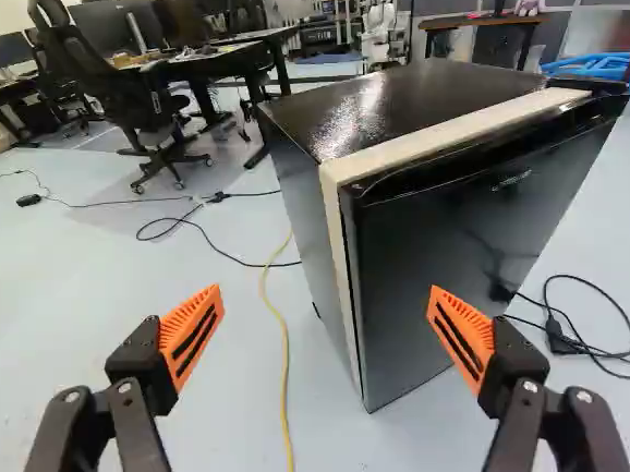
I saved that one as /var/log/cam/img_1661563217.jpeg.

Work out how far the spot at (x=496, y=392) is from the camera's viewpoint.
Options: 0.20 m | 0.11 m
0.11 m
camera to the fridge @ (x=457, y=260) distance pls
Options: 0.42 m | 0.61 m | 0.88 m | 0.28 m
0.42 m
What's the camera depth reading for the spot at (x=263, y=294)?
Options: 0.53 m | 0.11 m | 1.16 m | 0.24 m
1.16 m
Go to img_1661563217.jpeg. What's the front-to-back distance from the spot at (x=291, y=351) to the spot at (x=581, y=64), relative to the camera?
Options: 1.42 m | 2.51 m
1.42 m
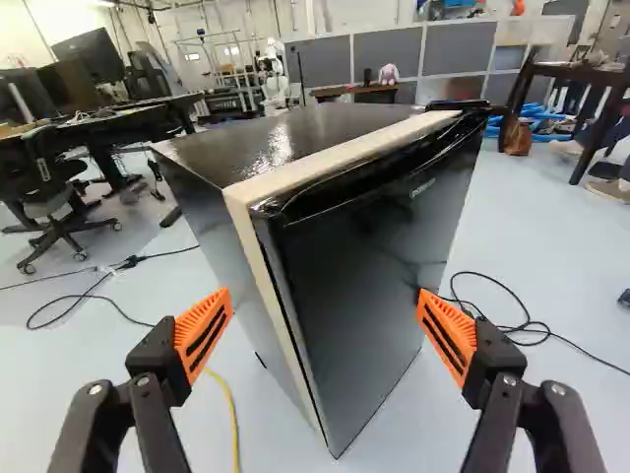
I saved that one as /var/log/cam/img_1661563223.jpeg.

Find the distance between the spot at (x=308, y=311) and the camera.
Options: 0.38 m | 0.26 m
0.26 m
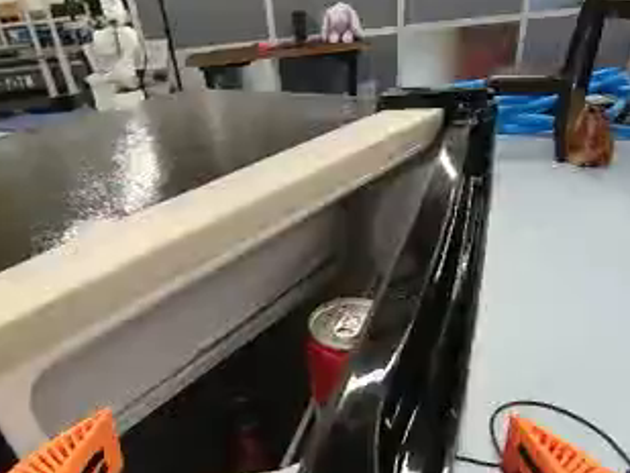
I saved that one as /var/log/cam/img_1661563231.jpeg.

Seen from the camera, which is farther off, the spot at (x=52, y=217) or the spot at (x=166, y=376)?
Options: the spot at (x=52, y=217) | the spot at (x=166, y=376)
the spot at (x=166, y=376)
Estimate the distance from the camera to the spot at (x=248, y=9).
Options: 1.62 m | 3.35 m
3.35 m
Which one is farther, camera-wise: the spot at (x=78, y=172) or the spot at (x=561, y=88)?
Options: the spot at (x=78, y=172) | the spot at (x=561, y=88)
the spot at (x=561, y=88)
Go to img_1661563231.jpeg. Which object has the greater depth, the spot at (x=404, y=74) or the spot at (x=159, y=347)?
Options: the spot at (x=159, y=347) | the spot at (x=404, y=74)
the spot at (x=404, y=74)
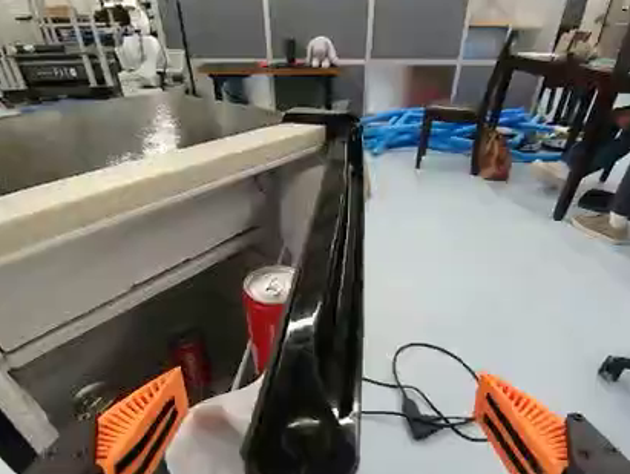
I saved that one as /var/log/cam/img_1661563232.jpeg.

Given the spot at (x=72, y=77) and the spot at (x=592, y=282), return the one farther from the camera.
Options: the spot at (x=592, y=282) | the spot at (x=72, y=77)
the spot at (x=72, y=77)
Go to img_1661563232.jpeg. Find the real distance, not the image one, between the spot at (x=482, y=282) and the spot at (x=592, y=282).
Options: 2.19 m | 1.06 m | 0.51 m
0.51 m
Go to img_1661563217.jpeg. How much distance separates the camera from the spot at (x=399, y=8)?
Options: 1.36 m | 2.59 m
2.59 m
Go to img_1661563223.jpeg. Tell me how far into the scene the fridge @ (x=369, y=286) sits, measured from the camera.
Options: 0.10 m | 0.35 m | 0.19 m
0.35 m
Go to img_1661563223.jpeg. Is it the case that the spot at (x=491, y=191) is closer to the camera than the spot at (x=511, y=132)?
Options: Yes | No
Yes
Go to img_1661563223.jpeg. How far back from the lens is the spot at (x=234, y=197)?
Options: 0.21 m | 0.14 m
0.21 m
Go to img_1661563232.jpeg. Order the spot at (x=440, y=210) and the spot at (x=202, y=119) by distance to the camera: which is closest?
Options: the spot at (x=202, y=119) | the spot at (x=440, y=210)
the spot at (x=202, y=119)
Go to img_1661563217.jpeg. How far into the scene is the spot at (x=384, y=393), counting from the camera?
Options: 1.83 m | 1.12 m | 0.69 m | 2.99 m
0.69 m
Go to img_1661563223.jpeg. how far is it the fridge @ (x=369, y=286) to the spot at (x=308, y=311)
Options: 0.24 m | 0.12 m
0.12 m
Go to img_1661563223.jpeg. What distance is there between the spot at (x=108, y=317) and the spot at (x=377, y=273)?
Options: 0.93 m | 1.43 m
1.43 m
